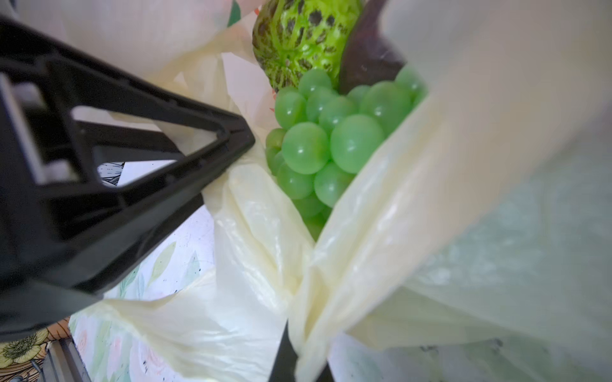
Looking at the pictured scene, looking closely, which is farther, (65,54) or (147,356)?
(147,356)

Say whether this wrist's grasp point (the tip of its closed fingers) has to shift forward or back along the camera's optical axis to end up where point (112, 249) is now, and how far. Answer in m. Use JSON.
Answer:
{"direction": "back", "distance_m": 0.031}

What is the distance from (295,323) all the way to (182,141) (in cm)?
9.2

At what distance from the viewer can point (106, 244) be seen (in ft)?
0.19

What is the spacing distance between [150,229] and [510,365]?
0.481ft

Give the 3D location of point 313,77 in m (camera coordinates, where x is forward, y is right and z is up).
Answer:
(0.101, 0.006, 0.055)

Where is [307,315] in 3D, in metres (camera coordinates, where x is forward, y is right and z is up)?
(0.077, 0.003, -0.038)

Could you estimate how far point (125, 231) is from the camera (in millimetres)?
62

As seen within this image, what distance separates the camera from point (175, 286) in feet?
0.73

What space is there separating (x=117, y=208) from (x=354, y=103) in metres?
0.09

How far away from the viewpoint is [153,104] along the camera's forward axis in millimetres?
80

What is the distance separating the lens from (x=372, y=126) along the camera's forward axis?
7.1 centimetres

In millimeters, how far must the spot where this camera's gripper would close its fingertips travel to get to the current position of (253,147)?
82

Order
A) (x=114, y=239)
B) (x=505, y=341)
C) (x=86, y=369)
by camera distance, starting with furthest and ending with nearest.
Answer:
(x=86, y=369) → (x=505, y=341) → (x=114, y=239)

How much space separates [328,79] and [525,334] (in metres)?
0.13

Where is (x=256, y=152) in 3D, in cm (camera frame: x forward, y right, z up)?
(10.9, -2.2, 2.4)

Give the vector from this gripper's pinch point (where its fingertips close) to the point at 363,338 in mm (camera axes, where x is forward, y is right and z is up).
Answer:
(18, 34, -16)

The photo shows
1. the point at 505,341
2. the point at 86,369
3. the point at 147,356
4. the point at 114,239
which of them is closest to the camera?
the point at 114,239

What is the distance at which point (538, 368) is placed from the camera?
0.265 feet

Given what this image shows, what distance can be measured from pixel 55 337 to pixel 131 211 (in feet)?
1.91

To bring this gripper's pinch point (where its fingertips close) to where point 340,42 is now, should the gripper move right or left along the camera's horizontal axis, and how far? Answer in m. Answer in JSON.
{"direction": "right", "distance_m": 0.020}

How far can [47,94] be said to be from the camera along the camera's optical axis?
61mm

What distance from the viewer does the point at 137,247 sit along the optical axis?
0.08 m

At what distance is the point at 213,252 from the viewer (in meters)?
0.20

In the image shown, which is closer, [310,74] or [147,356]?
[310,74]

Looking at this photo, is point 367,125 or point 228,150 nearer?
point 367,125

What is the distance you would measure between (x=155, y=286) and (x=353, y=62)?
11.19 inches
